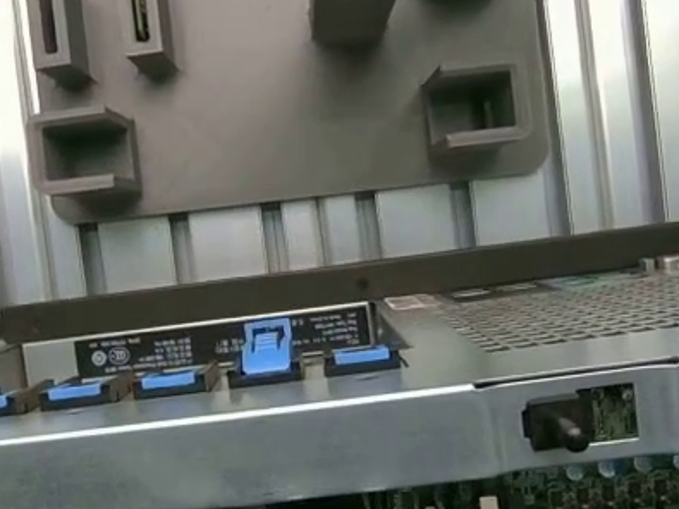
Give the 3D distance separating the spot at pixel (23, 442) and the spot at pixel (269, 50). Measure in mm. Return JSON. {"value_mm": 203}
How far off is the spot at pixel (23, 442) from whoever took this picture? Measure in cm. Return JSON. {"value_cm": 11.8}
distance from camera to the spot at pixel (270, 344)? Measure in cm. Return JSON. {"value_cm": 15.5}
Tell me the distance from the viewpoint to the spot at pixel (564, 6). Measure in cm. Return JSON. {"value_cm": 29.1}
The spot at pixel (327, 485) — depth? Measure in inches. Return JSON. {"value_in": 4.7}
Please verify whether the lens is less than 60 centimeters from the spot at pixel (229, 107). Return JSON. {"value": true}
